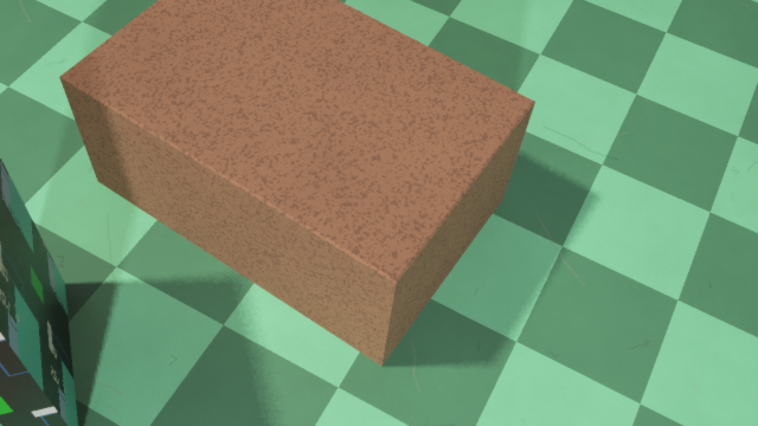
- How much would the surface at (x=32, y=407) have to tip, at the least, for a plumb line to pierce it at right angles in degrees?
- Approx. 90°.
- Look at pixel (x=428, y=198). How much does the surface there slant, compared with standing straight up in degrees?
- Approx. 90°.
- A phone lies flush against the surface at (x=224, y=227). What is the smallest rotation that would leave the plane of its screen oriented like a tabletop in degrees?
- Approx. 90°.
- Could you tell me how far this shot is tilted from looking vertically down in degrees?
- Approx. 34°.
